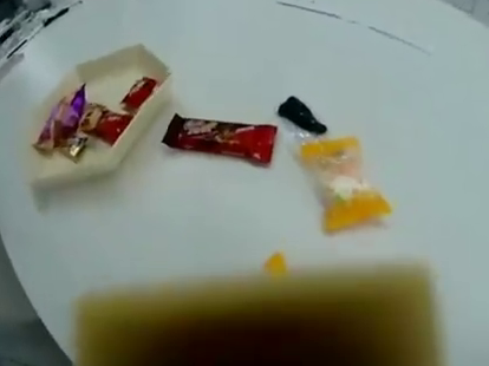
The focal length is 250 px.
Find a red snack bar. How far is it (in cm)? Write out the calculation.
Pixel: (247, 142)
Opposite edges: (216, 154), (221, 121)
Apparent size = √((221 - 216)² + (154 - 121)²) = 33 px
Physical size ≈ 2.9 cm
Distance = focal length × physical size / apparent size = 250 × 2.9 / 33 = 22.0 cm
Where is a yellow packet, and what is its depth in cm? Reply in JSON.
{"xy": [352, 201], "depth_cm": 16.7}
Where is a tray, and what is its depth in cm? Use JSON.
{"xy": [109, 77], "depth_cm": 28.2}
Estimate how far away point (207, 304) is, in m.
0.148
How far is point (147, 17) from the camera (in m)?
0.408
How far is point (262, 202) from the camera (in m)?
0.187
